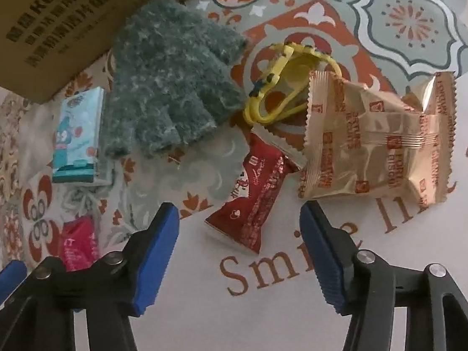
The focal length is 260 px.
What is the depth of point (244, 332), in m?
0.124
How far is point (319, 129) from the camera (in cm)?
12.7
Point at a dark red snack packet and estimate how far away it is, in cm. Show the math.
Position in the image: (270, 158)
Edge pixels: (231, 238), (282, 139)
Apparent span = sqrt((282 - 231)**2 + (238 - 139)**2) = 111 px
Actual span ~ 5.8 cm
Distance from the camera = focal length * actual span / apparent span = 260 * 5.8 / 111 = 13.6 cm
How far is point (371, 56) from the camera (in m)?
0.141
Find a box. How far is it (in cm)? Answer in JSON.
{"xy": [77, 160], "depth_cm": 15.9}
